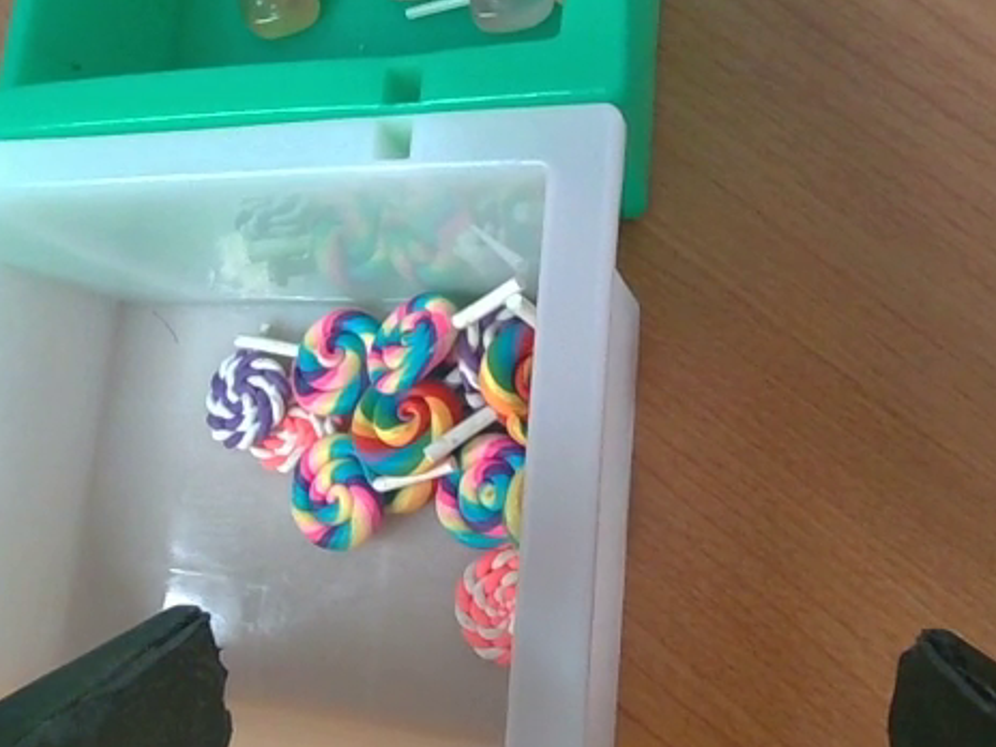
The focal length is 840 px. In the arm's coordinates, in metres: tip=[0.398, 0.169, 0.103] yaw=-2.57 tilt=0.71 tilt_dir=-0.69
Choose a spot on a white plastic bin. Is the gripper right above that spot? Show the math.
White plastic bin: pixel (78, 505)
Where the gripper would land: (600, 650)
Gap right in the image ≈ -0.154 m
Gap up in the image ≈ 0.024 m
Image right, in the arm's axes = (cos(yaw), sin(yaw)) = (cos(-2.57), sin(-2.57)) = (-0.841, -0.541)
Image up, in the arm's axes = (-sin(yaw), cos(yaw)) = (0.541, -0.841)
Move = gap right × image right + gap up × image up = -0.154 × (-0.841, -0.541) + 0.024 × (0.541, -0.841) = (0.142, 0.063) m
New position = tip + move = (0.398, 0.169) + (0.142, 0.063) = (0.540, 0.232) m
Distance to move = √(0.142² + 0.063²) = 0.155 m
Lined up (within 0.02 m)? 0.155 ≥ 0.02, so no
